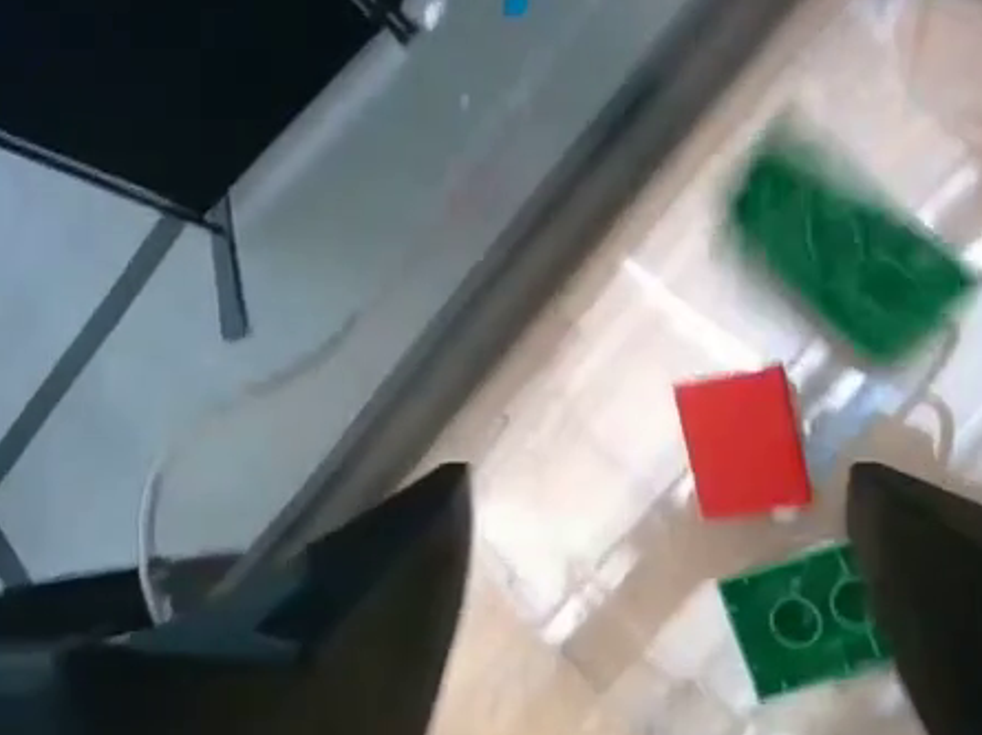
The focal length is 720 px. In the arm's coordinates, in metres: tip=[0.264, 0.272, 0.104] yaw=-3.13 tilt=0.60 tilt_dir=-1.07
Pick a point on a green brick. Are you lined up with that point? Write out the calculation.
Green brick: at (797, 603)
Spot straight below the gripper: (734, 507)
Offset right in the image ~ 0.016 m
Offset up in the image ~ -0.024 m
Image right, in the arm's axes = (cos(yaw), sin(yaw)) = (cos(-3.13), sin(-3.13)) = (-1.000, -0.012)
Image up, in the arm's axes = (-sin(yaw), cos(yaw)) = (0.012, -1.000)
Move = offset right * image right + offset up * image up = 0.016 * (-1.000, -0.012) + (-0.024) * (0.012, -1.000) = (-0.016, 0.024) m
New position = tip + move = (0.264, 0.272) + (-0.016, 0.024) = (0.248, 0.296) m
Length of the move = sqrt((-0.016)**2 + 0.024**2) = 0.029 m
Lined up (within 0.02 m)? 0.029 >= 0.02, so no
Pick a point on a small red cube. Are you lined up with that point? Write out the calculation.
Small red cube: at (738, 420)
Spot straight below the gripper: (734, 507)
Offset right in the image ~ 0.002 m
Offset up in the image ~ 0.023 m
Image right, in the arm's axes = (cos(yaw), sin(yaw)) = (cos(-3.13), sin(-3.13)) = (-1.000, -0.012)
Image up, in the arm's axes = (-sin(yaw), cos(yaw)) = (0.012, -1.000)
Move = offset right * image right + offset up * image up = 0.002 * (-1.000, -0.012) + 0.023 * (0.012, -1.000) = (-0.002, -0.023) m
New position = tip + move = (0.264, 0.272) + (-0.002, -0.023) = (0.262, 0.249) m
Length of the move = sqrt((-0.002)**2 + (-0.023)**2) = 0.023 m
Lined up (within 0.02 m)? 0.023 >= 0.02, so no
